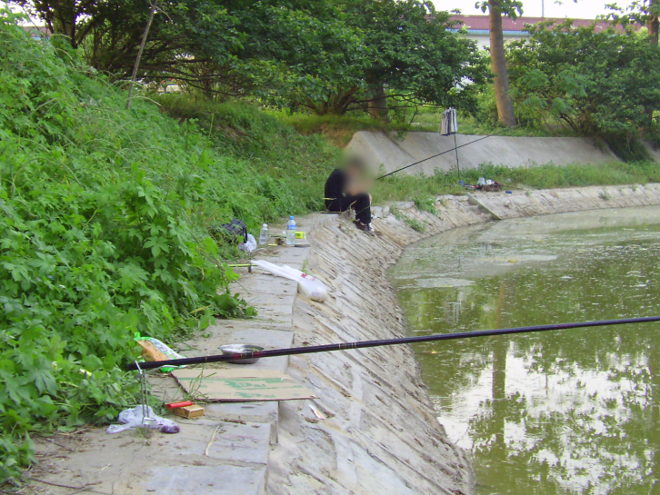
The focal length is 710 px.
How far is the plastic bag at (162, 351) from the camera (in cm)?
382.4
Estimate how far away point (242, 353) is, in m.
3.889
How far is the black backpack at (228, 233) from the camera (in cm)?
714.5
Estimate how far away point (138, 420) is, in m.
2.998
